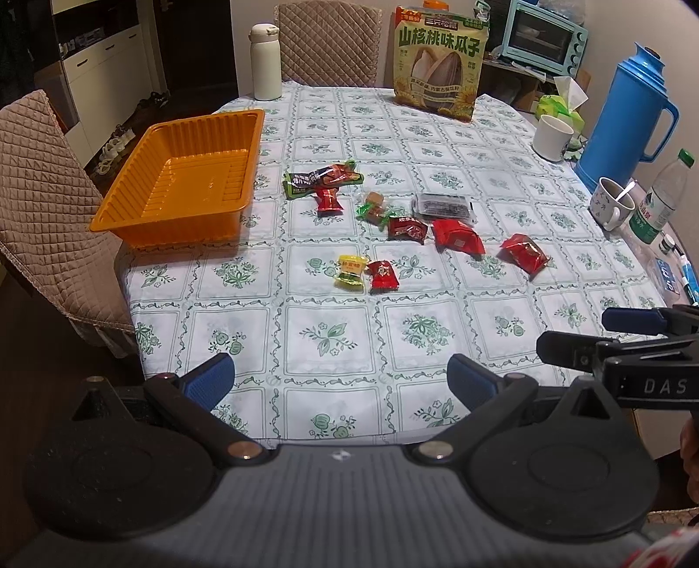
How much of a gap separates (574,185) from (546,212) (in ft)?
0.577

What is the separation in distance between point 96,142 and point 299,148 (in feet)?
7.312

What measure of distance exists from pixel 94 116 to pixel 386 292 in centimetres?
252.2

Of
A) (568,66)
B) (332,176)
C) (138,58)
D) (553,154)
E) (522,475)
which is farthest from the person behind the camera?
(138,58)

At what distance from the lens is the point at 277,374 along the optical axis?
28.6cm

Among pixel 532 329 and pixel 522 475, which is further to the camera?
pixel 532 329

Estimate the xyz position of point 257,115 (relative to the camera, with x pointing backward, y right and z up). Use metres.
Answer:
(-0.467, -0.150, 0.274)

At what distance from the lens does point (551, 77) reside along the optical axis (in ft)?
3.431

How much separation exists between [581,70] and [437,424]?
169.2 centimetres

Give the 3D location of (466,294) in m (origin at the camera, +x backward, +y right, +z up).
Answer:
(-0.354, 0.133, -0.013)

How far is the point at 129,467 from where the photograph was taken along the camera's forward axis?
45 mm

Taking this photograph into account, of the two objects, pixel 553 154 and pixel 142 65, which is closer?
pixel 553 154

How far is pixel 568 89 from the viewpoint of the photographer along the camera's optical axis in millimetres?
608

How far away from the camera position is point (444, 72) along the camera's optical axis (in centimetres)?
56.5

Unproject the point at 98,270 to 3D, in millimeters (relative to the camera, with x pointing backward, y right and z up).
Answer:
(-725, -711, 34)

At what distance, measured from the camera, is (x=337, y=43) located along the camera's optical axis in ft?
3.459

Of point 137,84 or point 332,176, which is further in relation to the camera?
point 137,84

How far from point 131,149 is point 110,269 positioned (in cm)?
176.6

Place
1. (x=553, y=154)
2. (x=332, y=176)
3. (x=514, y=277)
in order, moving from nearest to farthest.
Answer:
(x=514, y=277) → (x=332, y=176) → (x=553, y=154)

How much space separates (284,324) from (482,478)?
28.4cm

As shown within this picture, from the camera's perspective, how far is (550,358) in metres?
0.157

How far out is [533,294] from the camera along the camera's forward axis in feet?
1.185

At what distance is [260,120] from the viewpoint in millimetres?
454
